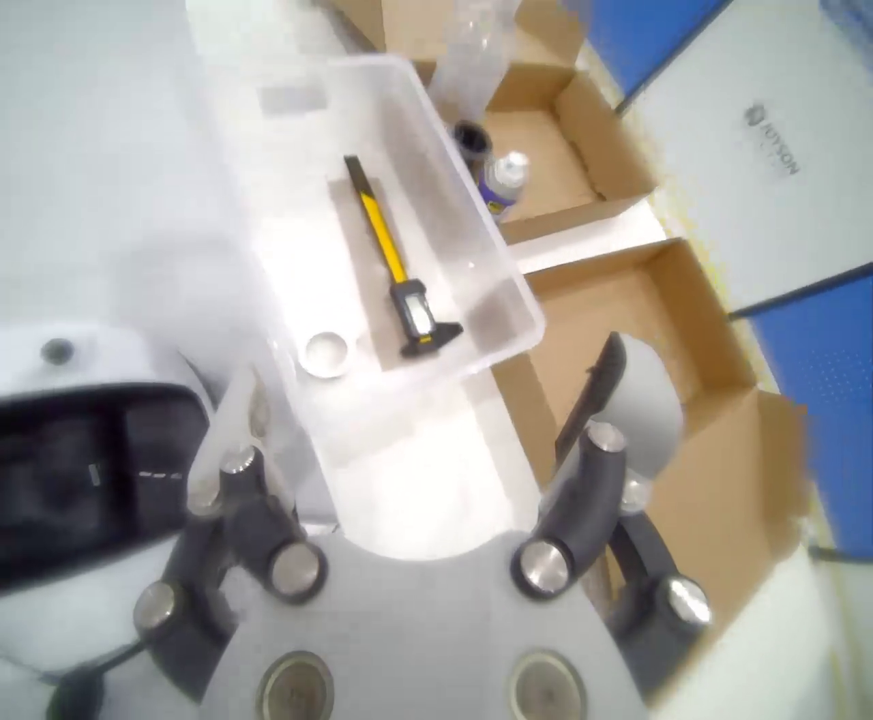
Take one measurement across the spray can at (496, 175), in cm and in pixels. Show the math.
Actual span ~ 4.2 cm
Opposite edges: (484, 165), (520, 195)
Apparent span = sqrt((520 - 484)**2 + (195 - 165)**2) = 47 px
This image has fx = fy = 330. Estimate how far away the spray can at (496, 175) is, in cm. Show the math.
Distance = focal length * actual span / apparent span = 330 * 4.2 / 47 = 29.5 cm
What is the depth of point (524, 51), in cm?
43.4
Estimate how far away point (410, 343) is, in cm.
31.7
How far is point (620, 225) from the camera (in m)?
0.487
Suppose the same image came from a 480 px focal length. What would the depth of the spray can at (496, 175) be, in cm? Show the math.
Distance = focal length * actual span / apparent span = 480 * 4.2 / 47 = 42.9 cm
